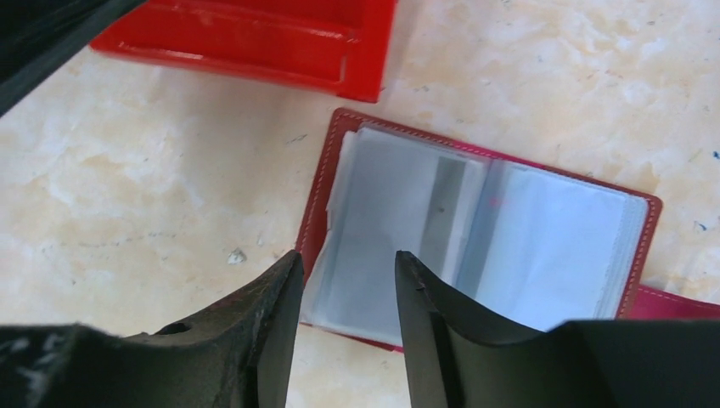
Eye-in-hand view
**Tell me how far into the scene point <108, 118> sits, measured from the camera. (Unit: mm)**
I'd estimate 178 mm.

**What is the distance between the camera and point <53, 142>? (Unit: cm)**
Approximately 18.0 cm.

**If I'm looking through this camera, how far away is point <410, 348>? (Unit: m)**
About 0.114 m from the camera.

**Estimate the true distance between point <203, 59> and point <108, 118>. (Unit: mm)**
It comes to 72 mm.

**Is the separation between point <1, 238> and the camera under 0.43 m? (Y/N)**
Y

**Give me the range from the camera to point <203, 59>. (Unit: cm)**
Roughly 14.4 cm.

